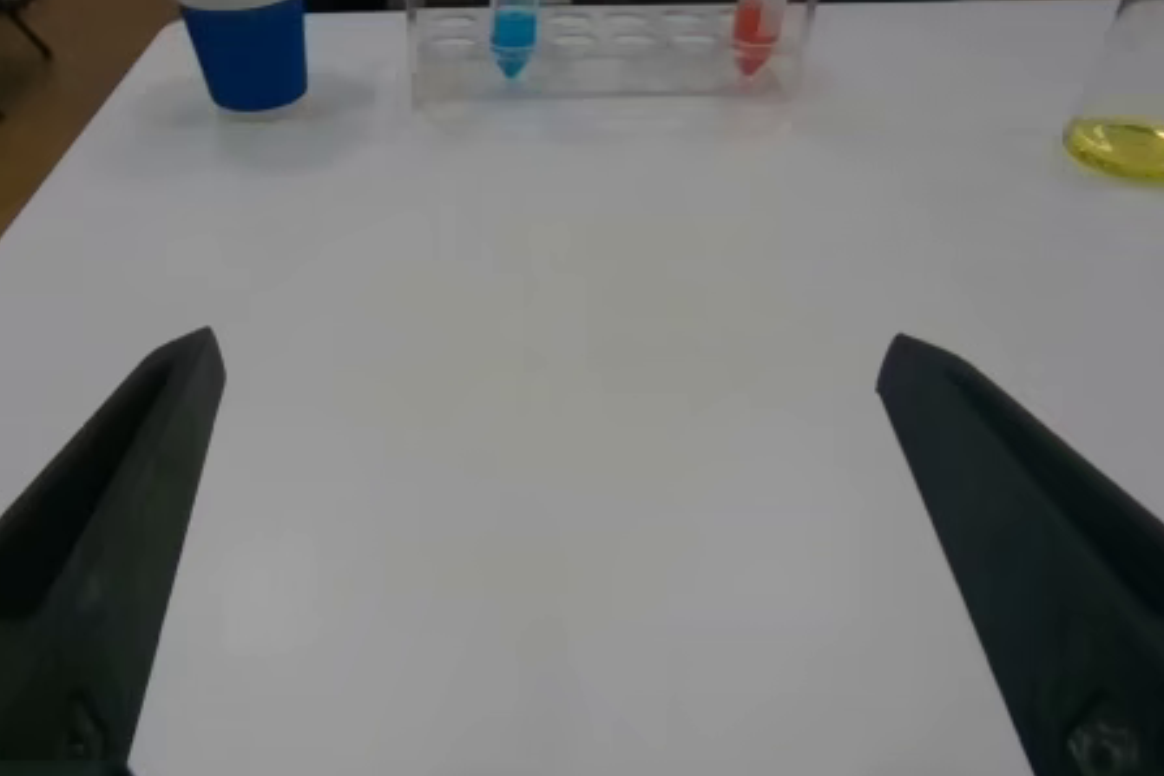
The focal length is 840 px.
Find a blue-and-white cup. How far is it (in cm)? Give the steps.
Pixel: (248, 66)
Edge pixels: (186, 22), (303, 16)
Size in the image = √((303 − 186)² + (22 − 16)²) = 117 px
Physical size ≈ 6.4 cm
Distance from the camera = focal length × physical size / size in the image = 840 × 6.4 / 117 = 45.9 cm
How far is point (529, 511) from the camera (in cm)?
28.8
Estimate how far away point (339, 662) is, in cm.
24.9
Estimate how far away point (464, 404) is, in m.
0.326
